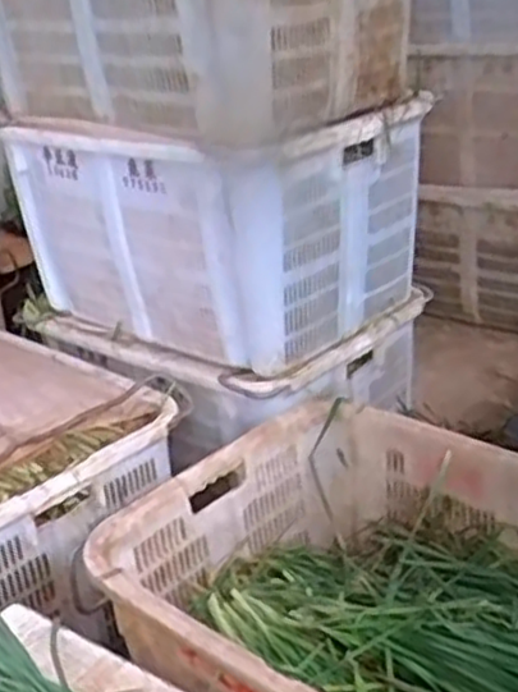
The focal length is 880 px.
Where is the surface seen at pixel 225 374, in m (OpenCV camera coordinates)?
(-0.056, 0.048, 1.495)

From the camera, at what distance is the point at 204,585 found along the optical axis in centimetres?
123.3

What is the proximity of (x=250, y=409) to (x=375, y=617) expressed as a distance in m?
0.515

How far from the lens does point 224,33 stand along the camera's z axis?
1249mm

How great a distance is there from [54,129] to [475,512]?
94.5cm

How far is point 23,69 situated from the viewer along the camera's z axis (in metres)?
1.622

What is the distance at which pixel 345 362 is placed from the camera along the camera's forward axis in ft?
5.070

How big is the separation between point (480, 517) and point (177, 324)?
623 millimetres

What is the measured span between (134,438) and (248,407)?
0.743 ft

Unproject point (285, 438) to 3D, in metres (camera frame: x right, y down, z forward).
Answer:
(0.041, 0.139, 1.324)

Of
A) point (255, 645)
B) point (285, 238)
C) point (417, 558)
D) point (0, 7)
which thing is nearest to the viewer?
point (255, 645)

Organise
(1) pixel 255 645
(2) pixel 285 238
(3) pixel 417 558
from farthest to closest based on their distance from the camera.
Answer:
1. (2) pixel 285 238
2. (3) pixel 417 558
3. (1) pixel 255 645

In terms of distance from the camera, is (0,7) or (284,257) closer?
(284,257)

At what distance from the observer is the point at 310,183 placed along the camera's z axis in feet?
4.379

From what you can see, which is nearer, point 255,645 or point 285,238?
point 255,645

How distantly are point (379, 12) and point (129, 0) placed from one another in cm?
40.2

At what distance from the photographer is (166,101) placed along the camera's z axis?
4.489ft

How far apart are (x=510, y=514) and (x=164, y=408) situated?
542 millimetres

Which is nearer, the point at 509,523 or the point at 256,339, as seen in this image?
the point at 509,523

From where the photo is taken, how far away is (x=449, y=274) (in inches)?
107.09

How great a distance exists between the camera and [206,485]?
121.5 cm

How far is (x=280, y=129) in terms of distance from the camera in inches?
51.24

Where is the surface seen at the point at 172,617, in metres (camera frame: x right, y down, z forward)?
(-0.093, 0.289, 0.929)
